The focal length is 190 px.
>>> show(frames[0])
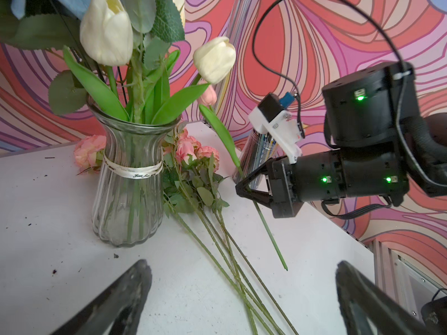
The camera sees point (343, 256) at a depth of 45.6 centimetres.
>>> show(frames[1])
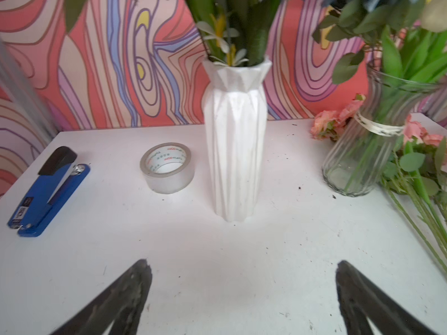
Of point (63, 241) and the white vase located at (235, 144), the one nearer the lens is the white vase located at (235, 144).
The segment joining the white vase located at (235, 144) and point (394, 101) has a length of 23.3 centimetres.
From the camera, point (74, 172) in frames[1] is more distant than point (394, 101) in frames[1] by 17.2 centimetres.
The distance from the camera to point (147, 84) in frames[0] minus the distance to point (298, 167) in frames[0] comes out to -3.3 centimetres.
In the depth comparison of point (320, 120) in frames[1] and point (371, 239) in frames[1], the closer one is point (371, 239) in frames[1].
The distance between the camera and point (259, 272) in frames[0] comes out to 35.7 centimetres.
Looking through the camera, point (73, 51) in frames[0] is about 17.2 centimetres away.
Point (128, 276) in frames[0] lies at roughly 8.7 centimetres from the camera.
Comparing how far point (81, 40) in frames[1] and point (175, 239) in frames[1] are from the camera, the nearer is point (175, 239) in frames[1].
